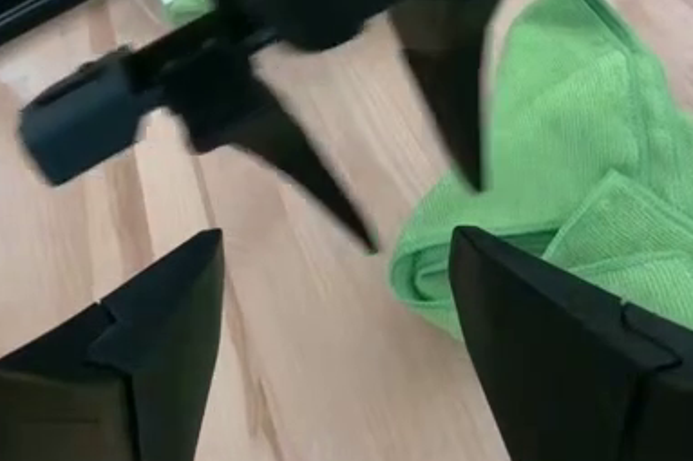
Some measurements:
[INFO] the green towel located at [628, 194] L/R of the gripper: right
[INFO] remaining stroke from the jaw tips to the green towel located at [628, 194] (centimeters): 15.7
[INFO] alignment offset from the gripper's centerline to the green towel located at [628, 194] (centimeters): right by 15.4, down by 6.1
